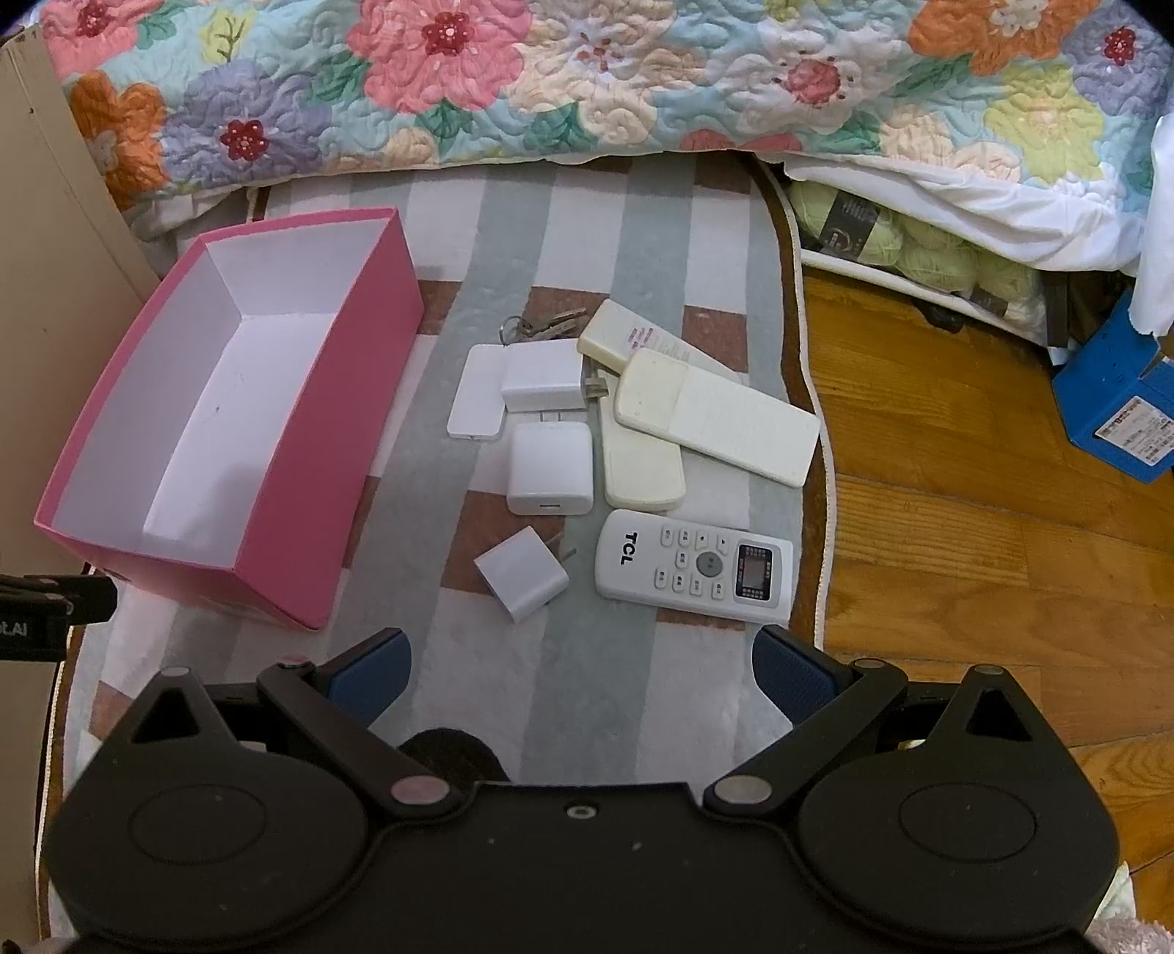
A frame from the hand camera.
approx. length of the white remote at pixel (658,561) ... 123 millimeters
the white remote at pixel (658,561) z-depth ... 327 millimeters
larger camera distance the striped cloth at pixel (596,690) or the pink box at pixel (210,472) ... the pink box
